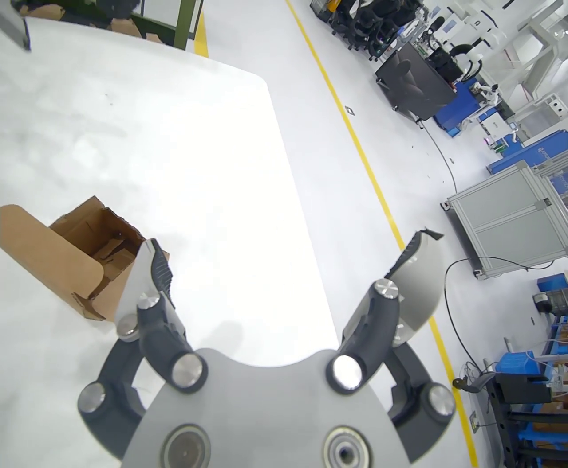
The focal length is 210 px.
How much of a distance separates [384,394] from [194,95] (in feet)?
4.999

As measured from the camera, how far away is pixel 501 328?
211.8cm

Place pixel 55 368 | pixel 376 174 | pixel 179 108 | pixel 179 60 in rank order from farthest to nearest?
pixel 376 174
pixel 179 60
pixel 179 108
pixel 55 368

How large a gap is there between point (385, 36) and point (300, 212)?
4.854m

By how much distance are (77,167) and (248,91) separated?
1.327ft

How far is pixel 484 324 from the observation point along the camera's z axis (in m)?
1.948

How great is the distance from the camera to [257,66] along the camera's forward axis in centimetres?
181.3

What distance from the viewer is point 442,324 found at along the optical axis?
5.199 ft

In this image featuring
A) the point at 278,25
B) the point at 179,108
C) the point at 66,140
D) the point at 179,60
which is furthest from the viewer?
the point at 278,25

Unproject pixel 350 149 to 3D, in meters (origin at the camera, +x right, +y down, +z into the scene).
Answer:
(0.706, -0.721, 1.983)

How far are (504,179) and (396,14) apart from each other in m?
3.142

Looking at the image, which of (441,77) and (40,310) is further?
(441,77)

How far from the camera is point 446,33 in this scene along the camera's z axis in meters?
2.866

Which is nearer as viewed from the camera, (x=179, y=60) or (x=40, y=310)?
(x=40, y=310)

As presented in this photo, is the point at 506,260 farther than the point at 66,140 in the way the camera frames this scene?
Yes

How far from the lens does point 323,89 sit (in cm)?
224.3

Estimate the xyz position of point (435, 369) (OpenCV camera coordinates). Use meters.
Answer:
(1.074, 0.952, 1.347)

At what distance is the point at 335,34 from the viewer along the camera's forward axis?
3.454 m

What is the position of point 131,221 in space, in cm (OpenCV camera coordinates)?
(-20.1, -0.7, 29.9)

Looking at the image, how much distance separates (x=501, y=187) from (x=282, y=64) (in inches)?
101.54

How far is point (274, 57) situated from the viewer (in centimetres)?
203.8

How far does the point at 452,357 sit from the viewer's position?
1487 millimetres

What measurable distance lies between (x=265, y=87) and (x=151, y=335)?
641 mm
